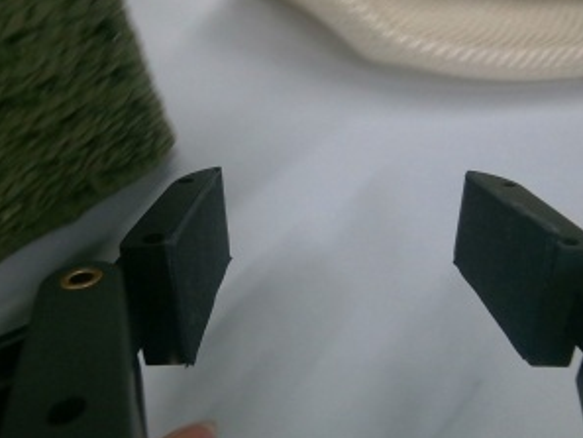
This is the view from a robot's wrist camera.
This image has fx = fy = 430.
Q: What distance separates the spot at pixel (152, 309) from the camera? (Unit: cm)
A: It's about 7.5 cm away.
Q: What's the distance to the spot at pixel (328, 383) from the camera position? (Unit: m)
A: About 0.117 m.
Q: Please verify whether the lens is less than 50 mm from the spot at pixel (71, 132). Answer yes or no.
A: no
